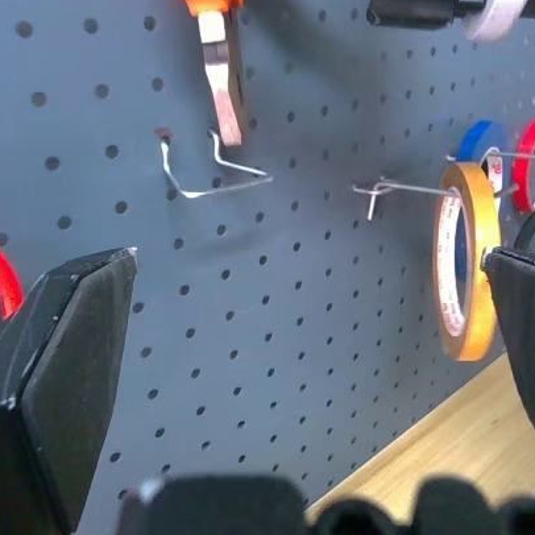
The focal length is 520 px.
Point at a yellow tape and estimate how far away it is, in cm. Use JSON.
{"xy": [468, 324], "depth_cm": 25.2}
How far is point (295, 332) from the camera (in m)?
0.312
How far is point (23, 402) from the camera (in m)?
0.061
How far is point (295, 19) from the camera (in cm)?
26.0
